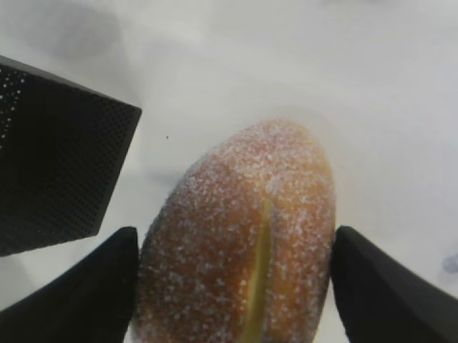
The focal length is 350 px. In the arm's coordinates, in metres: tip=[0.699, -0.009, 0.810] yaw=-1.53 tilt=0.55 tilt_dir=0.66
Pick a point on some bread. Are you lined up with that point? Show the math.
Bread: at (236, 253)
Where the gripper would land: (236, 252)
Offset right in the image: about 0.007 m
Offset up in the image: about 0.004 m
Image right, in the arm's axes = (cos(yaw), sin(yaw)) = (cos(-1.53), sin(-1.53)) = (0.041, -0.999)
Image up, in the arm's axes = (-sin(yaw), cos(yaw)) = (0.999, 0.041)
Move = offset right * image right + offset up * image up = 0.007 * (0.041, -0.999) + 0.004 * (0.999, 0.041) = (0.004, -0.007) m
Goal = tip + move = (0.699, -0.009) + (0.004, -0.007) = (0.703, -0.016) m
Length of the move = sqrt(0.004^2 + (-0.007)^2) = 0.008 m
Lined up (within 0.02 m)? 0.008 < 0.02, so yes
